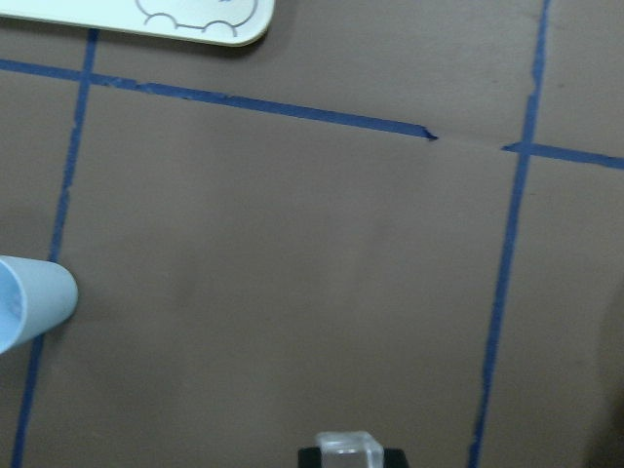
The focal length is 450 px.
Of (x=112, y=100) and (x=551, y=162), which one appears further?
(x=112, y=100)

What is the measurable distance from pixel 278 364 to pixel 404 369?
108 mm

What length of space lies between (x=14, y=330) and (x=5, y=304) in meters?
0.025

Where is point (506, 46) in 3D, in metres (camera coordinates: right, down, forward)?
(0.164, -0.158, 0.383)

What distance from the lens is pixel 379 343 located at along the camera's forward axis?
0.385 metres

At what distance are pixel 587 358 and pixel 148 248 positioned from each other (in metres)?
0.386

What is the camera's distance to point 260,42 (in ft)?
1.312

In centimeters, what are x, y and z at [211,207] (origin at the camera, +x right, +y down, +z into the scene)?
(-9.1, -2.2, 40.0)

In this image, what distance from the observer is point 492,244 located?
0.380m

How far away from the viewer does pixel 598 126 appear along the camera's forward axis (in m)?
0.375

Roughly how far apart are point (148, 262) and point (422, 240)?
0.794 feet

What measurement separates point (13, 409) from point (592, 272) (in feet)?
1.714

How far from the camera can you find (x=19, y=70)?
1.368 feet

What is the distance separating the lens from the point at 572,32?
379 mm

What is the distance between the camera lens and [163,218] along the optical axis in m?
0.403

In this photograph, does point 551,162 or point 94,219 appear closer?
point 551,162

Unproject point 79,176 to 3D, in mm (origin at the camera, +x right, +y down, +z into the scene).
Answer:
(-213, -51, 410)

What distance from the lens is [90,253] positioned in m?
0.408

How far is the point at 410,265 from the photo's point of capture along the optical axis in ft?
1.263

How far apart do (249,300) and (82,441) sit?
7.78 inches
